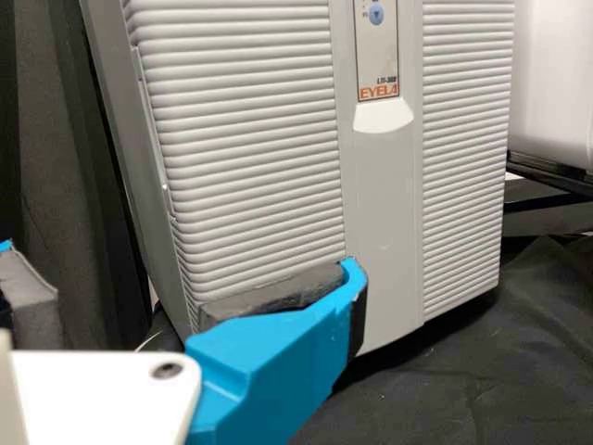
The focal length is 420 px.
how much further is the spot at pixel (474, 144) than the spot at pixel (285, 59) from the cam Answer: roughly 89 millimetres
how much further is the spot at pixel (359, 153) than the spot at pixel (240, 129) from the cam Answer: roughly 39 millimetres
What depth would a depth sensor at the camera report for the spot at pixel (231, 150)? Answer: roughly 257 millimetres
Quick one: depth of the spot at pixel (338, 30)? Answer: roughly 267 millimetres
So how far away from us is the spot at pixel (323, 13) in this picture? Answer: roughly 260 millimetres
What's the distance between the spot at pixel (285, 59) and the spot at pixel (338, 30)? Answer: roughly 41 millimetres
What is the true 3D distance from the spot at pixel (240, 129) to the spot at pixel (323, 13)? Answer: roughly 89 millimetres
